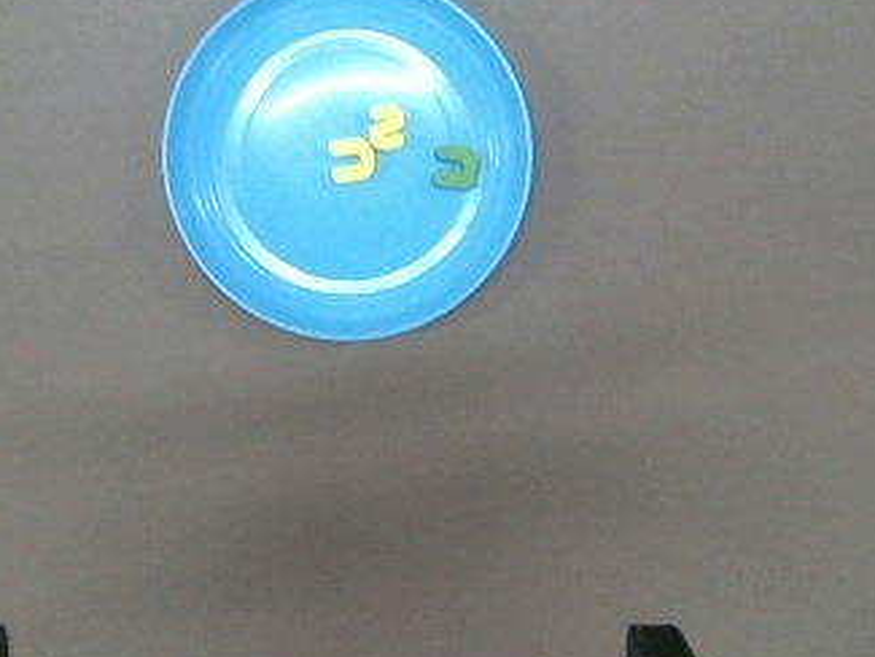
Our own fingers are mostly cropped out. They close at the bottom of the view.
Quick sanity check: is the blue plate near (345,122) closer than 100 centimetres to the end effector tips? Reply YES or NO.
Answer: YES
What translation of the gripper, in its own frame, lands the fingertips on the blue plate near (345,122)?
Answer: left by 1.4 centimetres / up by 9.8 centimetres / forward by 42.1 centimetres
